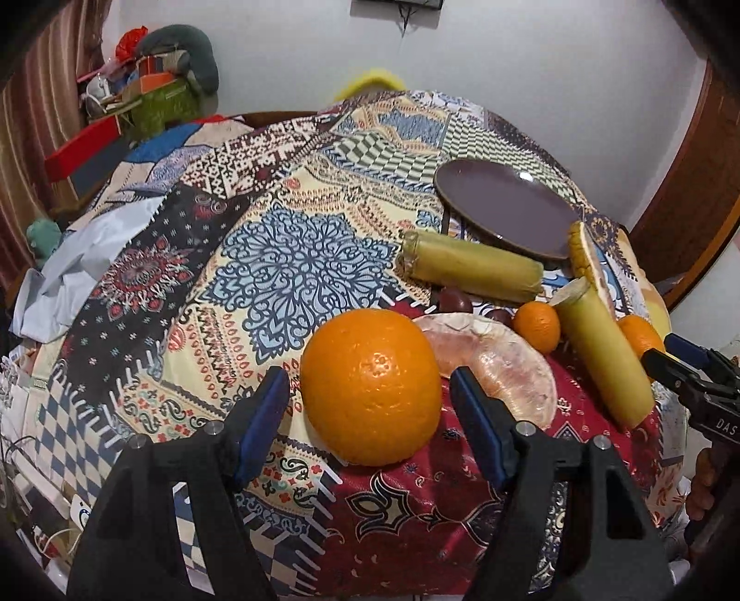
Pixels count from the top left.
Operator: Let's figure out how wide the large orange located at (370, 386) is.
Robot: 5.3 centimetres
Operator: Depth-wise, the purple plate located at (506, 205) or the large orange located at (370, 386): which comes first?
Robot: the large orange
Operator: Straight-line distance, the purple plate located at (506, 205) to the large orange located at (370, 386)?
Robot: 29.4 centimetres
